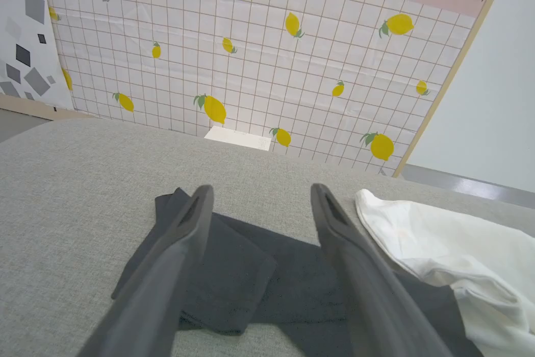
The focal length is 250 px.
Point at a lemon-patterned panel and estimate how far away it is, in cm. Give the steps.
Position in the image: (258, 61)
Endpoints: (74, 88), (441, 88)
Apparent size = 441 - 74 = 367 px
Physical size: about 127.3 cm
Depth = focal length * physical size / apparent size = 250 * 127.3 / 367 = 86.7 cm
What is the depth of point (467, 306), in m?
0.19
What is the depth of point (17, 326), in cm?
15.3
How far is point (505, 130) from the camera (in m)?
0.94
